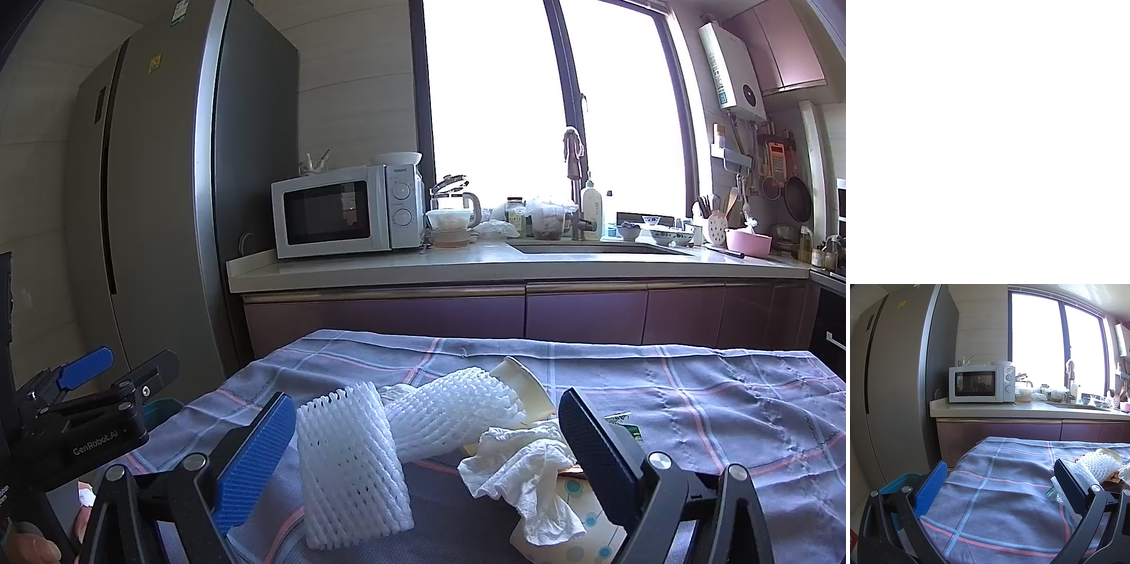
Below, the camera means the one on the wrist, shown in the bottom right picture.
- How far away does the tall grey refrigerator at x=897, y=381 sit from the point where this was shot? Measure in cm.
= 56.5
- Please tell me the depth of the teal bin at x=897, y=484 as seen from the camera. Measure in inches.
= 12.0
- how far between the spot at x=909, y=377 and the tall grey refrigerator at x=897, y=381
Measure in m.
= 0.091
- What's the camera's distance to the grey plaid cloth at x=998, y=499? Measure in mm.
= 217
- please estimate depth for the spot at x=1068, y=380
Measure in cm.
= 115.8
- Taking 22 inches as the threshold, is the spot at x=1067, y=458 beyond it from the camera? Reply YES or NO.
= NO
